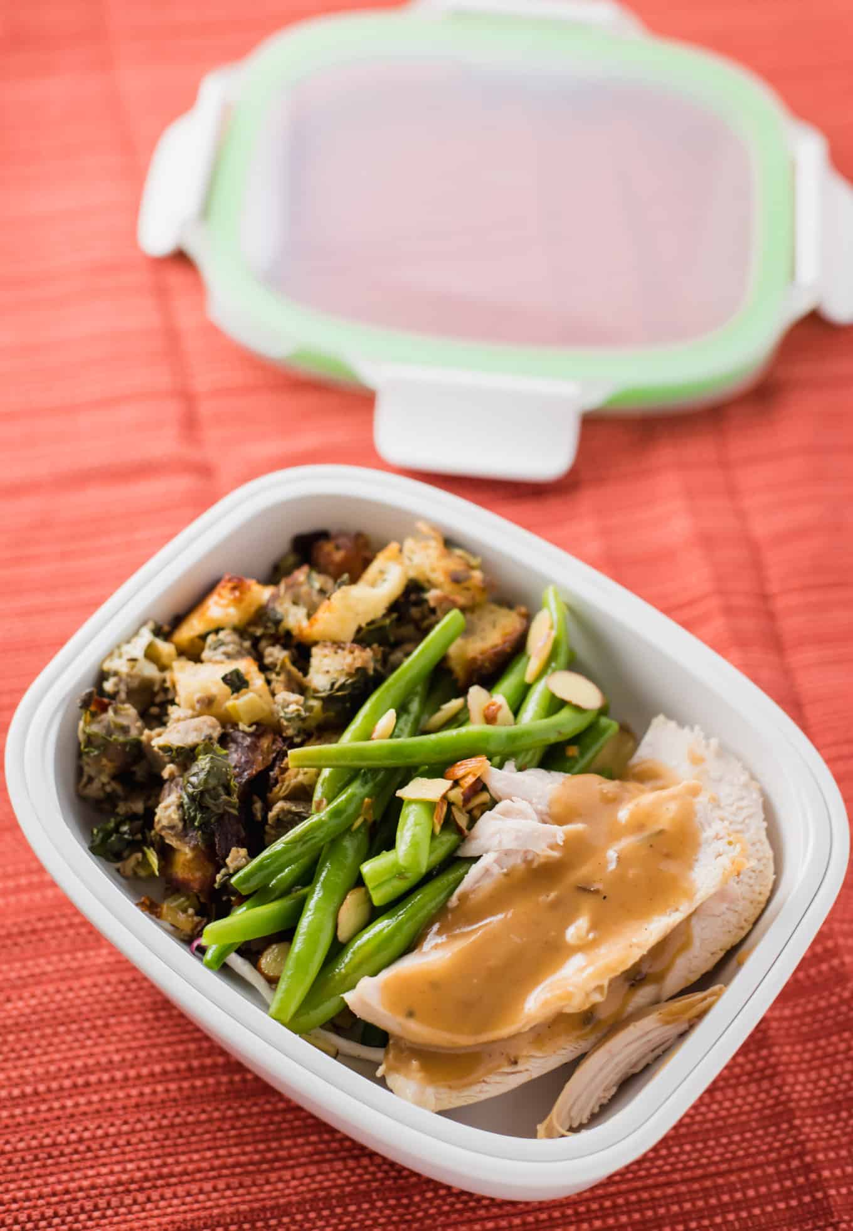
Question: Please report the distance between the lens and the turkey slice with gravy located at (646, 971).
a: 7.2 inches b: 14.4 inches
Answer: b

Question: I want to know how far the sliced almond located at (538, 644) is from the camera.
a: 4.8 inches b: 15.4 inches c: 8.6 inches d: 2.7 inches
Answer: b

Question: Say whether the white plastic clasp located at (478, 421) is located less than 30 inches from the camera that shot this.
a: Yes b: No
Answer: a

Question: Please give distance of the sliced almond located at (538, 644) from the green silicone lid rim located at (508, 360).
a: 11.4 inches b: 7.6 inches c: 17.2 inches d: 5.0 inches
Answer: d

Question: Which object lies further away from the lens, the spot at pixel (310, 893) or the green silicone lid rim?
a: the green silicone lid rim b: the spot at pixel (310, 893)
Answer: a

